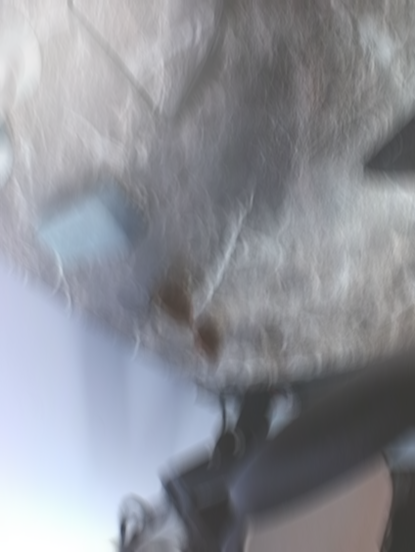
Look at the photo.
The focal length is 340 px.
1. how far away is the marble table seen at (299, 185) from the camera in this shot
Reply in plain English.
Estimated at 9.1 inches.
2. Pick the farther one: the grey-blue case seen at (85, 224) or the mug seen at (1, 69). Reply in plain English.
I'd go with the grey-blue case.
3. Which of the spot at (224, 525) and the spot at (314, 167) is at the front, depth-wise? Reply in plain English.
That would be the spot at (224, 525).
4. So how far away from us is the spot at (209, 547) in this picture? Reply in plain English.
Depth: 5.8 inches.
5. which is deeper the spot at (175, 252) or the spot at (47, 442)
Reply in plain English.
The spot at (47, 442), by depth.
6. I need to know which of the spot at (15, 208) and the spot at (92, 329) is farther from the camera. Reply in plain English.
The spot at (92, 329) is more distant.
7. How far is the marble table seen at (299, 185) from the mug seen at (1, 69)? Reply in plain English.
About 9.5 inches, straight-line.
